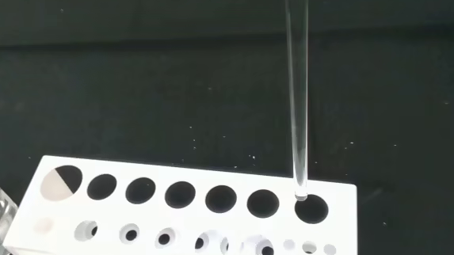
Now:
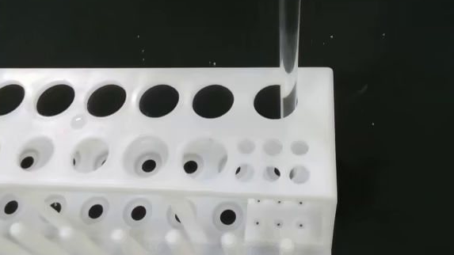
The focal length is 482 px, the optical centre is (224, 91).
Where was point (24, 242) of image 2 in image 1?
out of view
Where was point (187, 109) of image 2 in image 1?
[243, 208]
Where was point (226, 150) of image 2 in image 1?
[273, 246]
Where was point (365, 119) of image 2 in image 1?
[378, 218]
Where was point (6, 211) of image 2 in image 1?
out of view
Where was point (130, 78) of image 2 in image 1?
[197, 178]
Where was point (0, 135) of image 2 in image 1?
[99, 216]
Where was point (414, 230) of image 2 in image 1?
out of view
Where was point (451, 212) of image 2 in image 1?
out of view
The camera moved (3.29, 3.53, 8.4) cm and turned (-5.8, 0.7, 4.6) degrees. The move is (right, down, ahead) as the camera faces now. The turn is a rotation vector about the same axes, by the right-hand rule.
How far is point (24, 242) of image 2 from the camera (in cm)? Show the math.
In image 1: out of view, so can't triangulate
Depth ≈ 25.5 cm
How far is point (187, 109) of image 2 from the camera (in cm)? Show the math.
In image 1: (243, 208)
Lens distortion: small
Without the rotation = (243, 208) rotated by (5.8, -0.7, -4.6) degrees = (244, 156)
Disparity in x = 244 − 187 = 57 px
Pixels from centre = 244 − 224 = 20 px
Depth = (focal length × move right − pixels from centre × move ahead) / disparity = (482 × 3.29 − 20 × 8.4) / 57 = (1585.78 − 168) / 57 = 1417.78 / 57 = 24.9 cm
